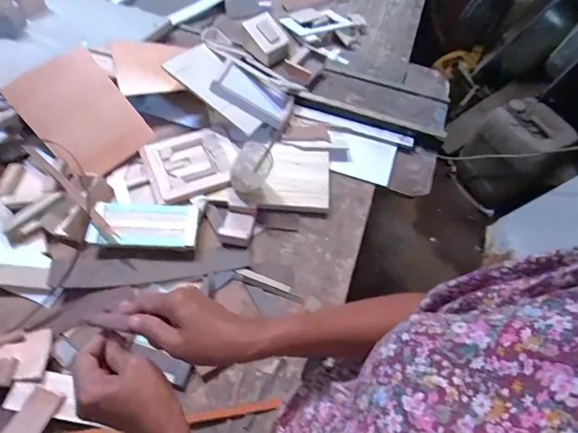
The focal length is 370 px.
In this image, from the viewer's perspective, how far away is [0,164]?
2.214 feet

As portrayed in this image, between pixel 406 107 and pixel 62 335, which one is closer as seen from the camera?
pixel 62 335

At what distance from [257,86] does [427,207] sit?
1028mm

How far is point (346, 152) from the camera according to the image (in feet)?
2.46

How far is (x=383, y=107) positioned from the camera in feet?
2.75

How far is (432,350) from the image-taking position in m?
0.25

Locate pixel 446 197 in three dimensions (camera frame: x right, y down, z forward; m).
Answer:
(0.663, -0.079, 1.591)

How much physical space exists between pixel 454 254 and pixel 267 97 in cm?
108.7

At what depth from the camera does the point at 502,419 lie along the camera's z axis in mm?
203

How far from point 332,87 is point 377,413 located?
76.3 cm

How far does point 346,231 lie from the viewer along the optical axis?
0.69 metres

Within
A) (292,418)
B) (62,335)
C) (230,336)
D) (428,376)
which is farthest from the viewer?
(62,335)

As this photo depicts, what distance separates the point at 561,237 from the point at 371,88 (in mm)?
985

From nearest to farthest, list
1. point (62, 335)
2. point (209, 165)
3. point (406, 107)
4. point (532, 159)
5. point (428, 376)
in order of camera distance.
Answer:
point (428, 376) → point (62, 335) → point (209, 165) → point (406, 107) → point (532, 159)

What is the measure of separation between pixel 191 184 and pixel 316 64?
0.43 m

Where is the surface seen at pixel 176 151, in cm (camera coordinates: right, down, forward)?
(-22.0, -12.7, 71.9)

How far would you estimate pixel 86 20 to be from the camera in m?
0.84

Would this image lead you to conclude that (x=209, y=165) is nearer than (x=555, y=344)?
No

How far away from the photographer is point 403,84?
891mm

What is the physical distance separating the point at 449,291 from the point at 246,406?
13.20 inches

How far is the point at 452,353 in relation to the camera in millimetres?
244

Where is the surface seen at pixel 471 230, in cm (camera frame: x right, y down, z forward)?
(73.2, 5.7, 151.5)
